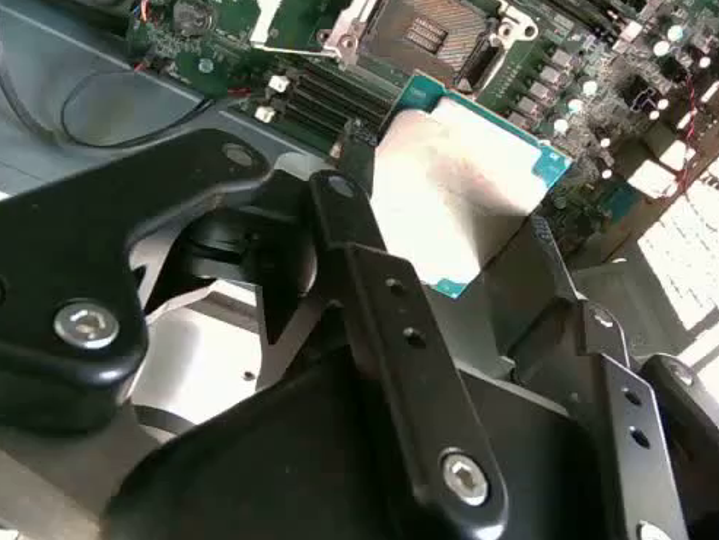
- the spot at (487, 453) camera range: 69 mm
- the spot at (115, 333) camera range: 68 mm
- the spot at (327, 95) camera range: 323 mm
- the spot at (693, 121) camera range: 305 mm
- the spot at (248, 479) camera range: 63 mm
